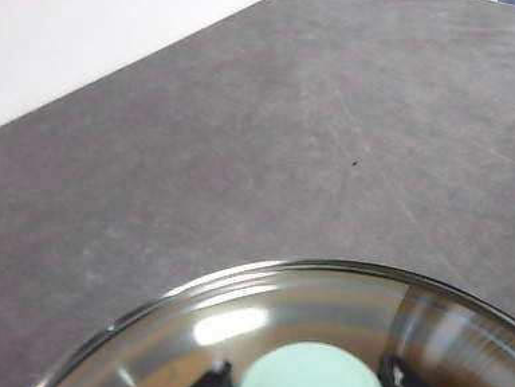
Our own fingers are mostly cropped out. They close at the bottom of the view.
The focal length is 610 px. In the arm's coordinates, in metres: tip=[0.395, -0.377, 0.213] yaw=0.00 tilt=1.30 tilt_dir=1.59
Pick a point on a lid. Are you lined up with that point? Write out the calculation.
Lid: pixel (492, 367)
Spot straight below the gripper: (312, 379)
Offset right in the image ≈ 0.048 m
Offset up in the image ≈ 0.033 m
Image right, in the arm's axes = (cos(yaw), sin(yaw)) = (cos(0.00), sin(0.00)) = (1.000, 0.000)
Image up, in the arm's axes = (-sin(yaw), cos(yaw)) = (0.000, 1.000)
Move = offset right · image right + offset up · image up = 0.048 · (1.000, 0.000) + 0.033 · (0.000, 1.000) = (0.048, 0.033) m
Goal = tip + move = (0.395, -0.377) + (0.048, 0.033) = (0.443, -0.344) m
Distance to move = √(0.048² + 0.033²) = 0.058 m
Lined up (within 0.02 m)? 0.058 ≥ 0.02, so no
